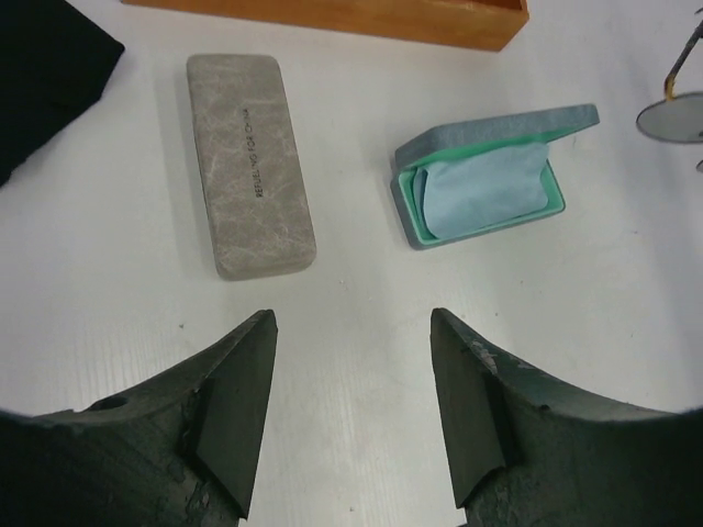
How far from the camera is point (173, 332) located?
0.28m

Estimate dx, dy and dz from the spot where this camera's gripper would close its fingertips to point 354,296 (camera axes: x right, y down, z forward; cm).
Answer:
(-0.1, 0.7, 17.7)

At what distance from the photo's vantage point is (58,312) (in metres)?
0.26

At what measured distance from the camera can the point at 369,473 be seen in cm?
30.0

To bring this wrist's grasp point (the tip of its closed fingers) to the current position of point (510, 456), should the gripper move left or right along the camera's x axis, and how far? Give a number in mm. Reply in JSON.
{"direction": "right", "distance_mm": 28}

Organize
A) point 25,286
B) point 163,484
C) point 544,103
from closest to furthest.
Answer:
point 163,484
point 25,286
point 544,103

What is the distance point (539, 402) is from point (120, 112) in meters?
0.33

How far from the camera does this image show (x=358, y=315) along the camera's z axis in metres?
0.33

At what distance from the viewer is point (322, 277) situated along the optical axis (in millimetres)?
322

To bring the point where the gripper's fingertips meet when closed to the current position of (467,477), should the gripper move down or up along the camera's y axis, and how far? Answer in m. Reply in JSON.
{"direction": "down", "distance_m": 0.031}

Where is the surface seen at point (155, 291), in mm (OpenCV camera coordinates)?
(-135, 19, 284)

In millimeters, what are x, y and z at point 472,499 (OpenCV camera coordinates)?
(26, 53, 95)

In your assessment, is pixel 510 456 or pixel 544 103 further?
pixel 544 103

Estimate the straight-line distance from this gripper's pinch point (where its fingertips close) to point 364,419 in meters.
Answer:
0.18

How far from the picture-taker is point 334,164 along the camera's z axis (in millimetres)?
347

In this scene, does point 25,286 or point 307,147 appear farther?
point 307,147

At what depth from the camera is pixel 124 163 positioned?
0.30m

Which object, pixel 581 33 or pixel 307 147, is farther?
pixel 581 33

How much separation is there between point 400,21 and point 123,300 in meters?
0.32

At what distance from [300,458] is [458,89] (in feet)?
1.14

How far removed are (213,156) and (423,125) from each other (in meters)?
0.19

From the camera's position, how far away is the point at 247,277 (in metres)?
0.29

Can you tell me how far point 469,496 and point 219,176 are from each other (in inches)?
9.61

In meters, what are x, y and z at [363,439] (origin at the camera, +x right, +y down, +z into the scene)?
(0.003, 0.126, 0.304)

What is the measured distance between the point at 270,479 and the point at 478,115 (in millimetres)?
355

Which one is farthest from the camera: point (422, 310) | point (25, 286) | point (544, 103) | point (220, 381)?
point (544, 103)

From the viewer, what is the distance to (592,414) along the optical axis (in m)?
0.06
